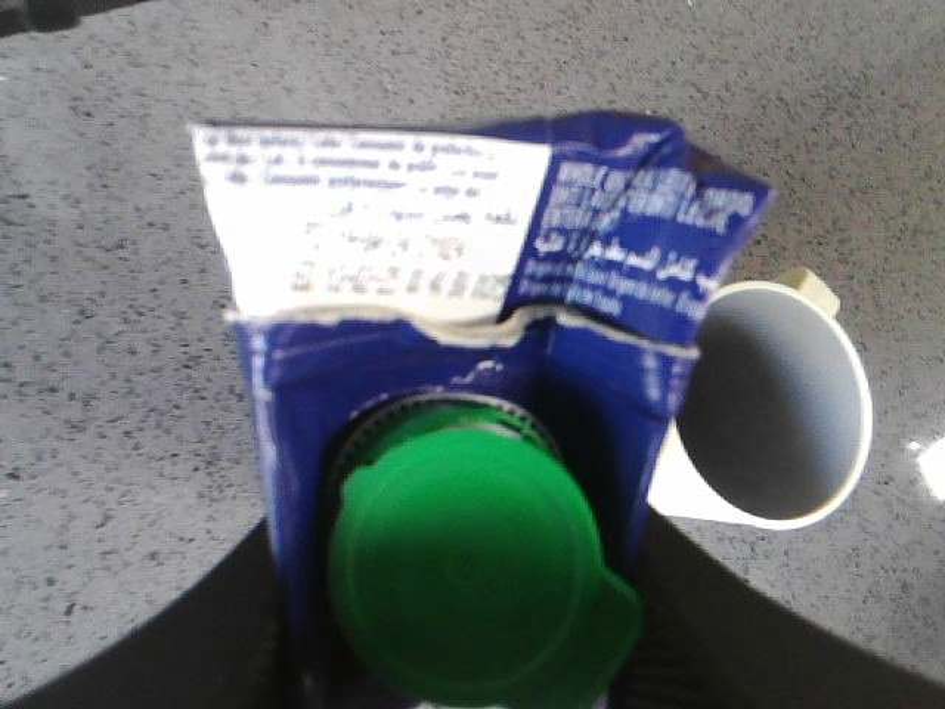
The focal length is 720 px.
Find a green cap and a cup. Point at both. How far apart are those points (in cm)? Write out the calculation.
Green cap: pixel (474, 569), depth ≈ 7.7 cm
Cup: pixel (775, 408), depth ≈ 28.6 cm
Offset across the image ≈ 11.9 cm
Depth offset = 28.6 - 7.7 = 20.9 cm
Distance = √(offset across the image² + depth offset²) = √(11.9² + 20.9²) = 24.1 cm
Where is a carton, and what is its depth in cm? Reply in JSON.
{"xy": [443, 238], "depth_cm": 7.5}
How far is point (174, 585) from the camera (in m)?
0.279
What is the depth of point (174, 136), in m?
0.313
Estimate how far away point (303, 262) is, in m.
0.071
